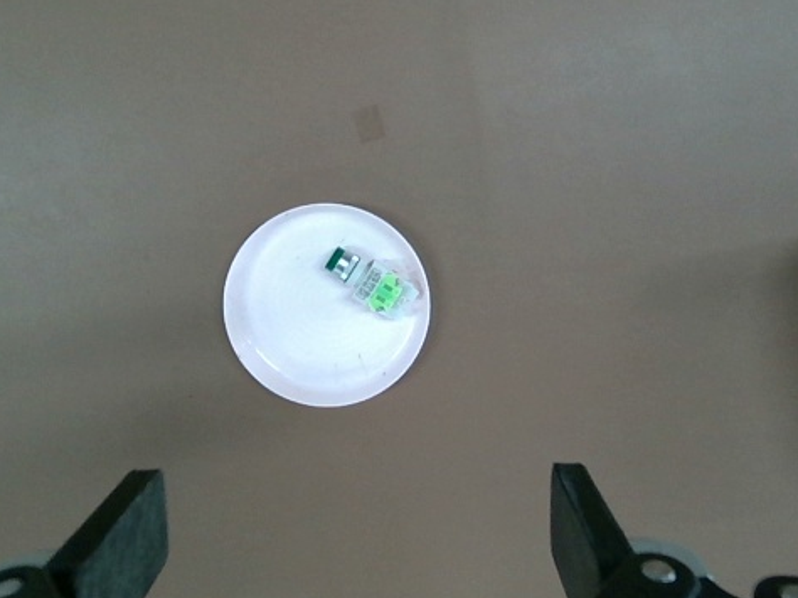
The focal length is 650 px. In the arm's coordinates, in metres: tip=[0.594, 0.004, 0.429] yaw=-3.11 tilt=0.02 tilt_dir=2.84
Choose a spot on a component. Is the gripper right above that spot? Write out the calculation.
Component: pixel (371, 283)
Going straight down, the gripper lands at: (386, 257)
Gap right in the image ≈ -0.014 m
Gap up in the image ≈ -0.021 m
Image right, in the arm's axes = (cos(yaw), sin(yaw)) = (cos(-3.11), sin(-3.11)) = (-1.000, -0.032)
Image up, in the arm's axes = (-sin(yaw), cos(yaw)) = (0.032, -1.000)
Move = gap right · image right + gap up · image up = -0.014 · (-1.000, -0.032) + (-0.021) · (0.032, -1.000) = (0.013, 0.021) m
New position = tip + move = (0.594, 0.004) + (0.013, 0.021) = (0.607, 0.025) m
Length of the move = √(0.013² + 0.021²) = 0.025 m
Lined up (within 0.02 m)? 0.025 ≥ 0.02, so no
